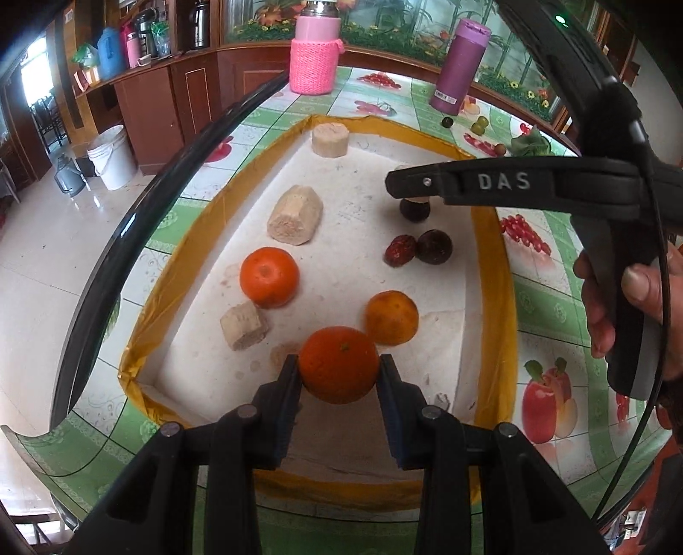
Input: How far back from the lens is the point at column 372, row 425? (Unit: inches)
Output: approx. 5.2 inches
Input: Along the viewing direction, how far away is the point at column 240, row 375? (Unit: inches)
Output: approx. 5.3 inches
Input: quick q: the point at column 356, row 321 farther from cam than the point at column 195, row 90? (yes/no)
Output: no
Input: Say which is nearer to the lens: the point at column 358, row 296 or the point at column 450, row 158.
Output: the point at column 358, row 296
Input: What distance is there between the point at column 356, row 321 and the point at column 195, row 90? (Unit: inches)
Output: approx. 56.3 inches
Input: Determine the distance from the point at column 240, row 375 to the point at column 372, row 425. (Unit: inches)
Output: approx. 3.1 inches
